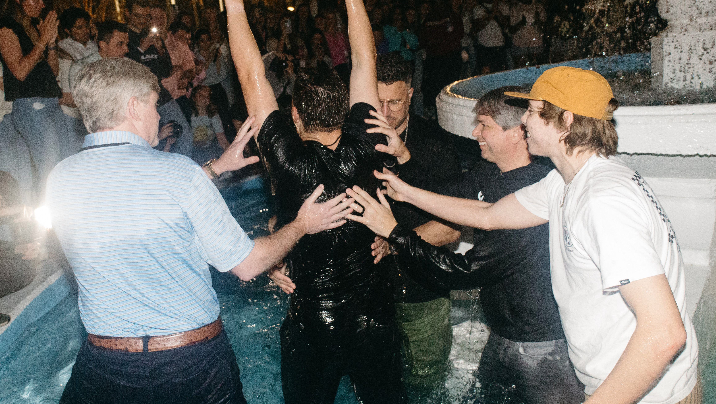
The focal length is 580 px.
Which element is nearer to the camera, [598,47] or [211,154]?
[211,154]

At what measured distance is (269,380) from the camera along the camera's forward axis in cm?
375

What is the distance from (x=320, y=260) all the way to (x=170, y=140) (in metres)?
4.43

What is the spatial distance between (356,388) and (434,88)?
8431mm

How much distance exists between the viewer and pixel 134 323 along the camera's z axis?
206cm

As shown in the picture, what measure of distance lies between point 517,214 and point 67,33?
231 inches

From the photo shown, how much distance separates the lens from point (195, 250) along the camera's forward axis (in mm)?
2087

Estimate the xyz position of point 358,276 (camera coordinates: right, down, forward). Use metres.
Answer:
(0.00, 0.33, 2.57)

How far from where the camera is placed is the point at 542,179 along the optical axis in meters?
2.48

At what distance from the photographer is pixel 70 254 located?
2050mm

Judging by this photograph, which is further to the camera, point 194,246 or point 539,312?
point 539,312

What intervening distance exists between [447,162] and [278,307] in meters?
2.16

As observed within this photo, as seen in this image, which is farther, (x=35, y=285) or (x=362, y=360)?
(x=35, y=285)

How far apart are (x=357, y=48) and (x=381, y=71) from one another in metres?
0.57

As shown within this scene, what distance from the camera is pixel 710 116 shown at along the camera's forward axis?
2.65 meters

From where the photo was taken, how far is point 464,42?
10917 mm

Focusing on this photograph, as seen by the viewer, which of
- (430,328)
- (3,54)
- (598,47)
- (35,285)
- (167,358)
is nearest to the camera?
(167,358)

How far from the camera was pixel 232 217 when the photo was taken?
78.5 inches

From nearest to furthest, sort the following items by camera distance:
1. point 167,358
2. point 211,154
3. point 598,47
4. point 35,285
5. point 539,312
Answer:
1. point 167,358
2. point 539,312
3. point 35,285
4. point 211,154
5. point 598,47

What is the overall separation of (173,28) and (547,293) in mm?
6562

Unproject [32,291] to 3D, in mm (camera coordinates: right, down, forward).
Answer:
(-2405, 658, 4116)

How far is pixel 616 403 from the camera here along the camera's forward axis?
5.38ft

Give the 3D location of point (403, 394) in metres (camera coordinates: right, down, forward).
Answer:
(0.22, 0.95, 2.87)
